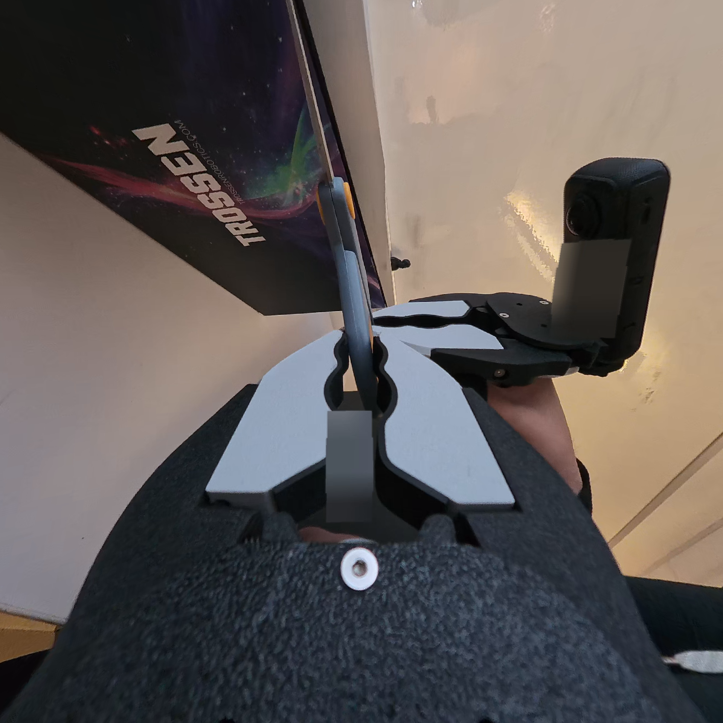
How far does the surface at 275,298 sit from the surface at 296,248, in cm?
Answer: 13.9
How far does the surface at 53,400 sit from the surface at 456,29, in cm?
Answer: 76.5
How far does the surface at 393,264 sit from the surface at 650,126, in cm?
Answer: 54.1
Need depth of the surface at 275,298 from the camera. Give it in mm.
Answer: 443
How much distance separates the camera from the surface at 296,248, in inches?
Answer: 12.6
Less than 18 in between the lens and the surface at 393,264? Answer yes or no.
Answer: no
